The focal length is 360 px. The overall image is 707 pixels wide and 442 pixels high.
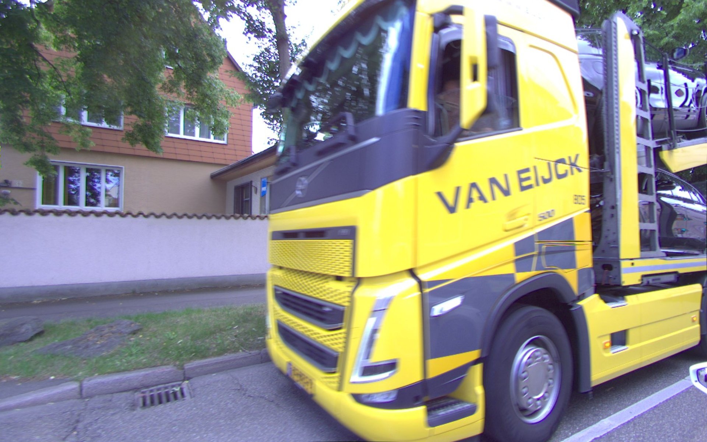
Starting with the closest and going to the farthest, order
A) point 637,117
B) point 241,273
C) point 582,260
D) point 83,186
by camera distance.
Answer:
1. point 582,260
2. point 637,117
3. point 241,273
4. point 83,186

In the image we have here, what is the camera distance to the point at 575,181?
9.95 ft

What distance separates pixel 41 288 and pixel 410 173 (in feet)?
27.2

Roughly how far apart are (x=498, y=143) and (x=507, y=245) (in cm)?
70

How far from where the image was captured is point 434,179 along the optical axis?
7.92 ft

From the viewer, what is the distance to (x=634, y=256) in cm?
351

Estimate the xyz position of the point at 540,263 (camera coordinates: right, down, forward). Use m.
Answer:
(1.40, 0.29, 2.77)

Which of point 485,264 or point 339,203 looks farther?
point 339,203

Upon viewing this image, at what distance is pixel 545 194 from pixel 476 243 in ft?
2.70

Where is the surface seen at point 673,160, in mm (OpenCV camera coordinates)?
(3606, -696, 4124)

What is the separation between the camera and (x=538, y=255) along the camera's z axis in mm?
2737

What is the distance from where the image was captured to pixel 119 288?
26.0ft

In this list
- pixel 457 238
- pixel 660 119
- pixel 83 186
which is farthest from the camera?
pixel 83 186

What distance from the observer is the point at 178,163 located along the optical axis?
16.8 meters

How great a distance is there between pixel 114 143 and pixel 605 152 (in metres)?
17.6

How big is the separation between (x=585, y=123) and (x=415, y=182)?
6.08 ft

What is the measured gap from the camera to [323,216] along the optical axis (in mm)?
3693

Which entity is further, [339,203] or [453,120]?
[339,203]

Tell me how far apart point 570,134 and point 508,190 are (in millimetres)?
979

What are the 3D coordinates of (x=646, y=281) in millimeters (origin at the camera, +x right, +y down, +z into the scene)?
(3297, 627, 4118)

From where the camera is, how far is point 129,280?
7954mm

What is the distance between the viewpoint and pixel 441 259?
7.80 feet

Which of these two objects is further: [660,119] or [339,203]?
[660,119]
